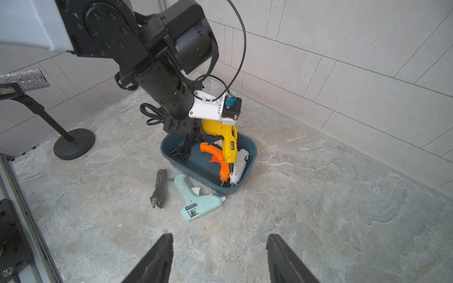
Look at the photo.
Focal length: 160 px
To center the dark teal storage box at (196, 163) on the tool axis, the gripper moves 2.9 in left and 6.3 in down.
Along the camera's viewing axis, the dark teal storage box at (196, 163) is 18.9 in out.
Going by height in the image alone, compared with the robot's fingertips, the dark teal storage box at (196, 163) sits higher.
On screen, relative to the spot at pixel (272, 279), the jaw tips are higher.
